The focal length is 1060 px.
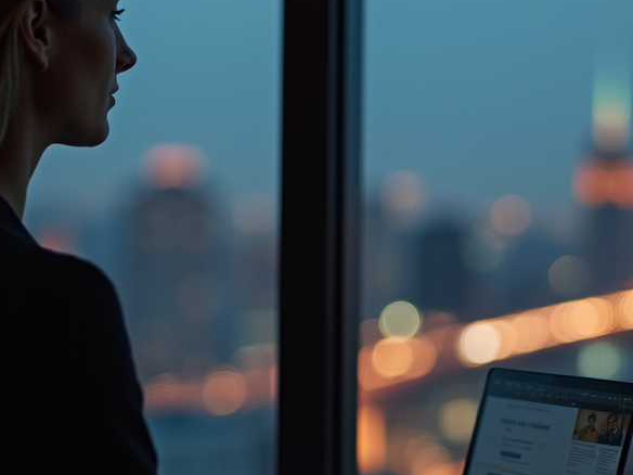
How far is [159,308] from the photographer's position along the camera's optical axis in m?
2.08

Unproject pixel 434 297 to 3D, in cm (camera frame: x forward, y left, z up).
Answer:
(190, -21, -11)

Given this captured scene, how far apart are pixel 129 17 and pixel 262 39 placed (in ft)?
0.95

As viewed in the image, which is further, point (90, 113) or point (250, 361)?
point (250, 361)

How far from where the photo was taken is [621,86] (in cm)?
177

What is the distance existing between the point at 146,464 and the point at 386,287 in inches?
43.6

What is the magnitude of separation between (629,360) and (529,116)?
445 millimetres

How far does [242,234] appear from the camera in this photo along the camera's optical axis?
194 centimetres

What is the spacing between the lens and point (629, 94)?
1.77 metres

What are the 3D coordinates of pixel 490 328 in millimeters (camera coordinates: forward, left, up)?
(1831, -302, -157)

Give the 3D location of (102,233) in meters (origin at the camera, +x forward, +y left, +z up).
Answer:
(2.12, 0.42, 0.01)

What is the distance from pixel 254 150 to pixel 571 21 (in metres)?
0.60

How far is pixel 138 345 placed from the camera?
207 cm

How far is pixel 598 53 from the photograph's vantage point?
177 centimetres

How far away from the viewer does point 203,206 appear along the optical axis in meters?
2.02

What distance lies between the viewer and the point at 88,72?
1.02 metres

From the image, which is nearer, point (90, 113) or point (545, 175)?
point (90, 113)

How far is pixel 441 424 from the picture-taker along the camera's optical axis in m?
1.82

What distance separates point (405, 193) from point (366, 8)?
33cm

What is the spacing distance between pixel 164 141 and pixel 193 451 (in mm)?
594

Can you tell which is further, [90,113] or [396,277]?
[396,277]
